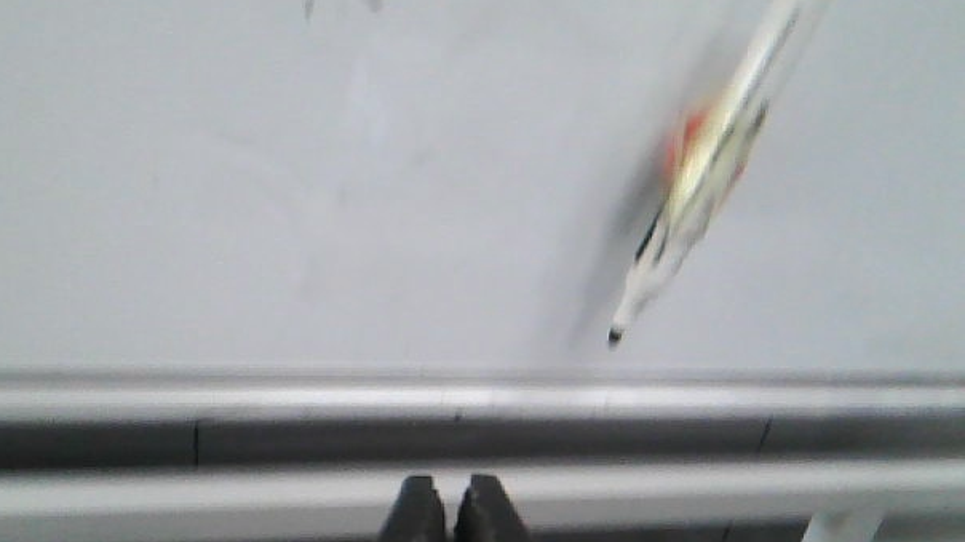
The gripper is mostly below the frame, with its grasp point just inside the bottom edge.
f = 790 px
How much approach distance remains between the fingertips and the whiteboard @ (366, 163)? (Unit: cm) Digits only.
14.9

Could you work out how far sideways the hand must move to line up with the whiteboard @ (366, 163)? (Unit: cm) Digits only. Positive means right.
-2.5

